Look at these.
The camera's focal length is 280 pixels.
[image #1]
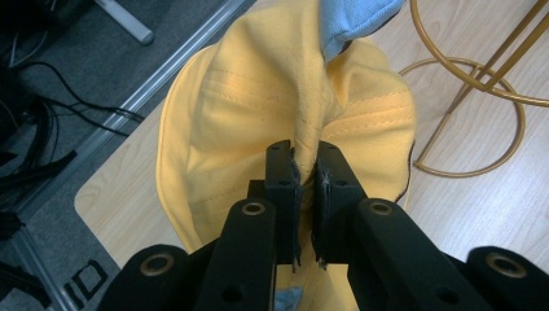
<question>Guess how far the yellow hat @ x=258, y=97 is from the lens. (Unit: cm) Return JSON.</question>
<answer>{"result_cm": 13.7}</answer>
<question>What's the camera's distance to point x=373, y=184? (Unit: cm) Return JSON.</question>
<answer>{"result_cm": 14.3}</answer>
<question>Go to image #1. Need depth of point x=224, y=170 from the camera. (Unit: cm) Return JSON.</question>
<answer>{"result_cm": 14.1}</answer>
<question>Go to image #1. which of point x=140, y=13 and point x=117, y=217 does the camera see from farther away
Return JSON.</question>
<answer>{"result": "point x=140, y=13"}</answer>
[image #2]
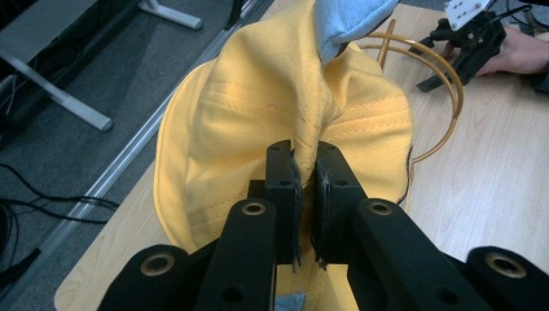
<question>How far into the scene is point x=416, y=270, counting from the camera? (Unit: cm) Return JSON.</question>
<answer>{"result_cm": 5.3}</answer>
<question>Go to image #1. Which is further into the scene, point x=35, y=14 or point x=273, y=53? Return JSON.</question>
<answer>{"result": "point x=35, y=14"}</answer>
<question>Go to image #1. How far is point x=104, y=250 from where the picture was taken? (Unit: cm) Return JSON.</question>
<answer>{"result_cm": 103.8}</answer>
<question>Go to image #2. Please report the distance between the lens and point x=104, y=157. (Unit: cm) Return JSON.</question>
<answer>{"result_cm": 129.9}</answer>
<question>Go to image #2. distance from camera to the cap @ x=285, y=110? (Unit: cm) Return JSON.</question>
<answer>{"result_cm": 12.8}</answer>
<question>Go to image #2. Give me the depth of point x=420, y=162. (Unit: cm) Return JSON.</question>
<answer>{"result_cm": 43.9}</answer>
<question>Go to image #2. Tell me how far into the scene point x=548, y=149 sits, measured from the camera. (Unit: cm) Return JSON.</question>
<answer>{"result_cm": 41.7}</answer>
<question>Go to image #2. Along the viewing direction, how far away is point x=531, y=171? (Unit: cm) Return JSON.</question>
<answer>{"result_cm": 40.7}</answer>
